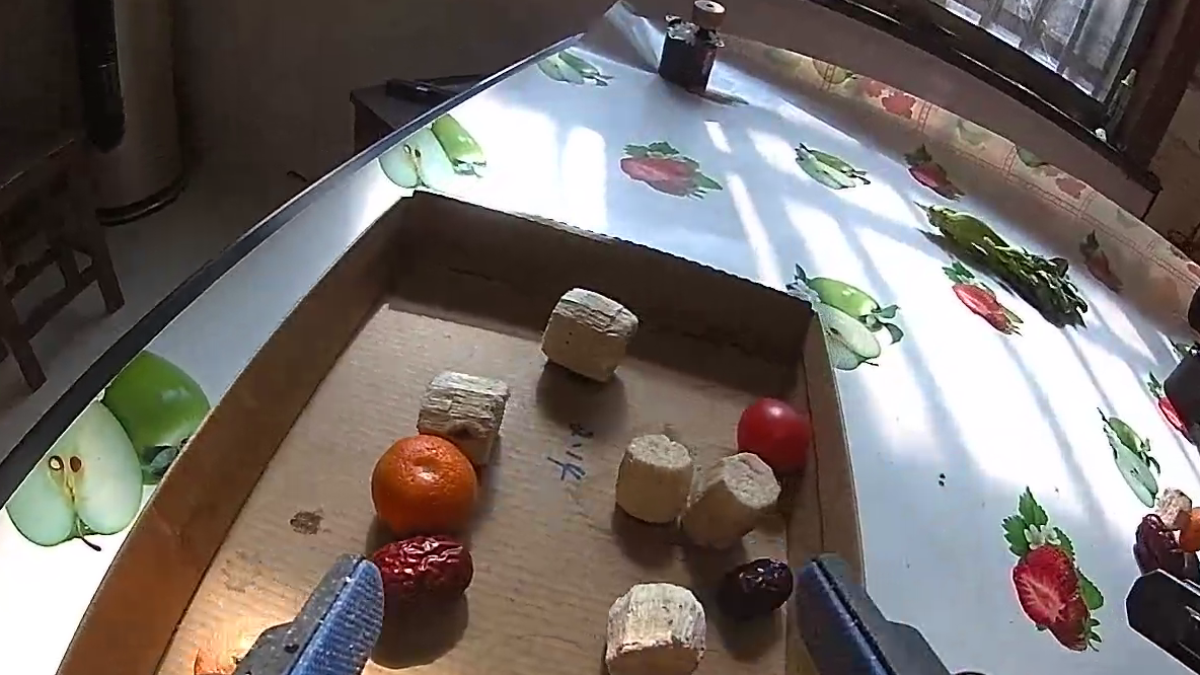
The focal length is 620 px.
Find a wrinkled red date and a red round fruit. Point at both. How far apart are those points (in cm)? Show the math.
Wrinkled red date: pixel (421, 566), depth ≈ 16.6 cm
Red round fruit: pixel (775, 433), depth ≈ 22.9 cm
Difference in the image plane ≈ 12.3 cm
Depth difference = 22.9 − 16.6 = 6.3 cm
Distance = √(difference in the image plane² + depth difference²) = √(12.3² + 6.3²) = 13.8 cm
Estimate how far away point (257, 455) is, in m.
0.19
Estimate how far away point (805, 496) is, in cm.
22.6
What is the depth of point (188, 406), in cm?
19.8
